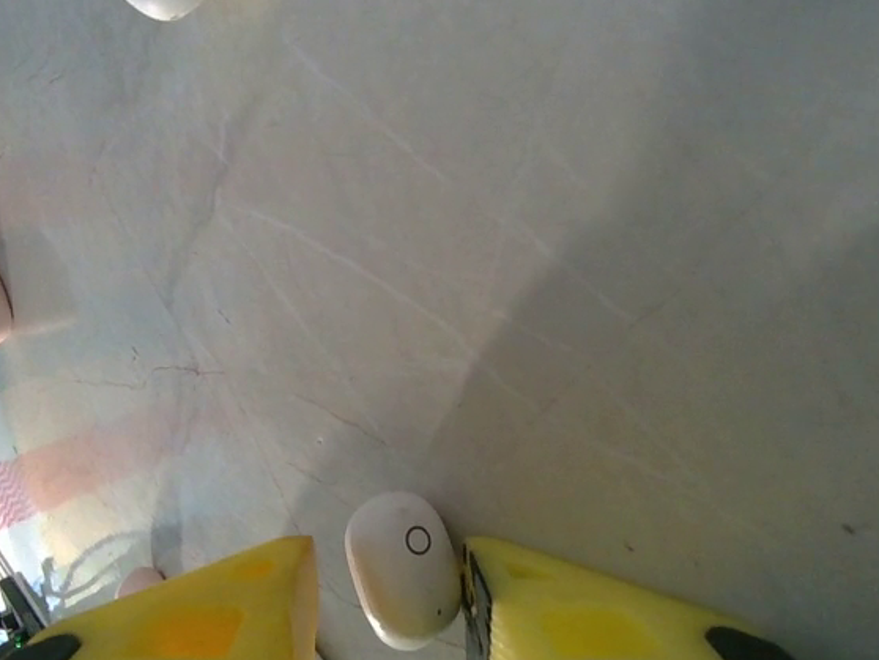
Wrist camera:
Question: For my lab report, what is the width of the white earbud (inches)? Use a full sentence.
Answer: The white earbud measures 0.6 inches across.

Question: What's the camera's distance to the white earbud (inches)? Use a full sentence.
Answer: The white earbud is at a depth of 3.5 inches.

